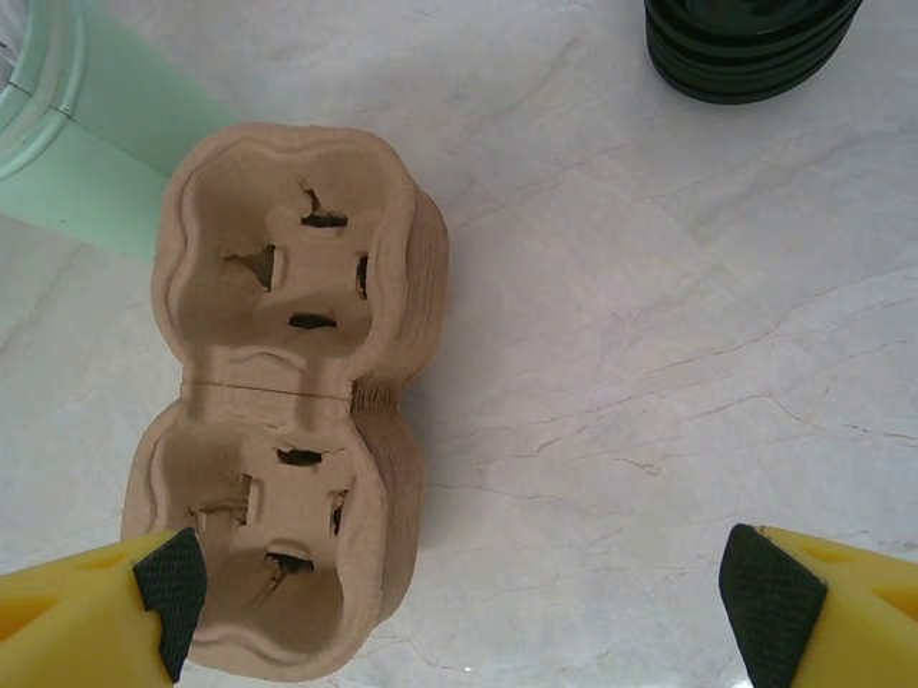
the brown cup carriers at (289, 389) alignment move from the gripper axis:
6 cm left; 4 cm down
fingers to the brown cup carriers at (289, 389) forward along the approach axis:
11 cm
